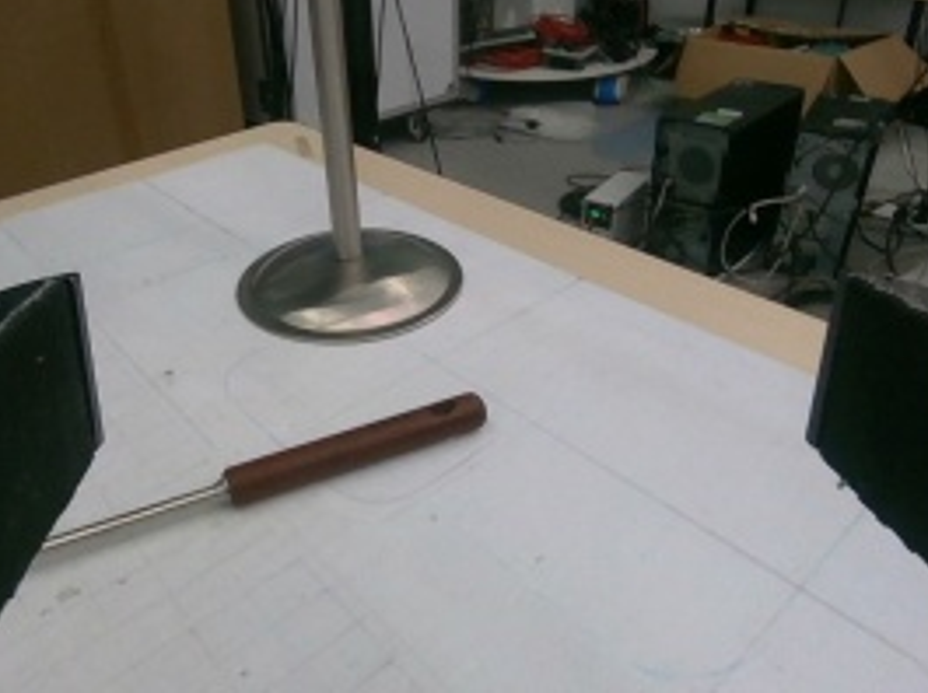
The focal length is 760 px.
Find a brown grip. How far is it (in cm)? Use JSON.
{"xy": [260, 477], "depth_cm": 32.6}
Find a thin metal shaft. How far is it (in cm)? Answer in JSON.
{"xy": [215, 491], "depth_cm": 33.4}
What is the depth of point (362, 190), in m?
0.647
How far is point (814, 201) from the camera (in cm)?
161.8
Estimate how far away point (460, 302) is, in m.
0.471
